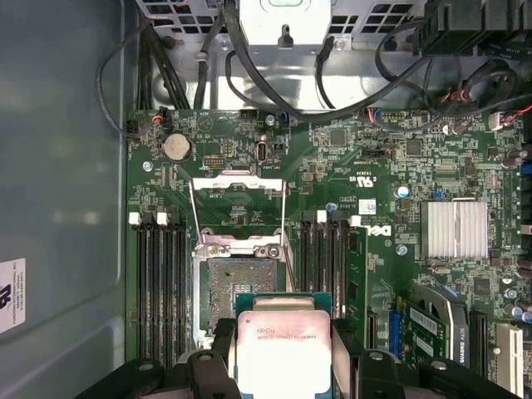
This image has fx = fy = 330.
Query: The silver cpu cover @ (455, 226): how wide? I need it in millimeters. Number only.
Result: 47
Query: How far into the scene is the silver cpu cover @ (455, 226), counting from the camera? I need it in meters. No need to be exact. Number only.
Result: 0.24
